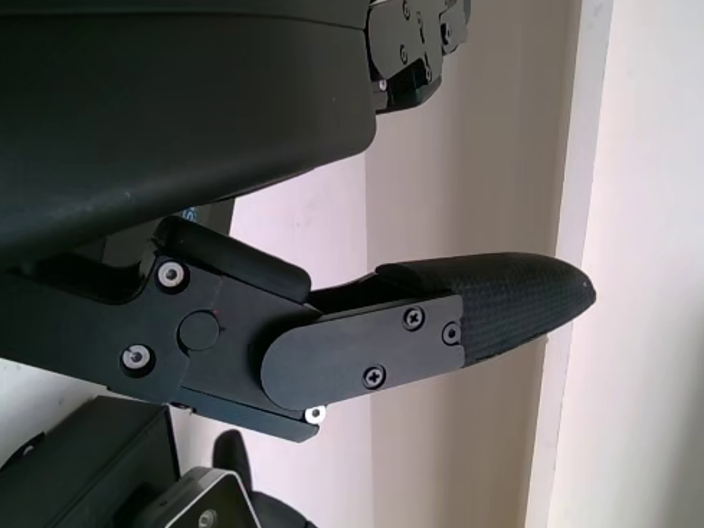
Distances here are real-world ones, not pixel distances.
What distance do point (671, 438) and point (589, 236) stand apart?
0.121 m

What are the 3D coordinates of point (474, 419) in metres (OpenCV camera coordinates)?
(0.068, 0.087, 0.316)

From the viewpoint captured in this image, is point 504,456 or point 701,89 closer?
point 701,89

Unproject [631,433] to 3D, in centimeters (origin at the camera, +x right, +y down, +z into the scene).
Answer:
(14.4, 8.8, 29.5)

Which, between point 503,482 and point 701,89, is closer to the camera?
point 701,89

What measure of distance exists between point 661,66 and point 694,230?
72 millimetres

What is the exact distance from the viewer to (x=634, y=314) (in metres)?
0.270

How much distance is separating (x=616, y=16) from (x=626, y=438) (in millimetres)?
204

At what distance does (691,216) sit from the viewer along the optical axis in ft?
0.817

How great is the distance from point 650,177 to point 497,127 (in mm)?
68

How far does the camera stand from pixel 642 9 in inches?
8.79

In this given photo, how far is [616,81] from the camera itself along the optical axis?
9.20 inches

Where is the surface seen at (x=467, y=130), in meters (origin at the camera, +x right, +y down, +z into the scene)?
(0.052, -0.061, 0.262)

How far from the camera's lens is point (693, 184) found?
0.244m

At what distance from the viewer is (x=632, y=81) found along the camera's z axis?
0.233 meters

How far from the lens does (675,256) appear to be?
0.257m

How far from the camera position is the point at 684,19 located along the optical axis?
22.3 centimetres

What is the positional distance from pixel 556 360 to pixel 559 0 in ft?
0.520

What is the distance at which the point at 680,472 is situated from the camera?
30.0 centimetres

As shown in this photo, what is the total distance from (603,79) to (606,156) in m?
0.032
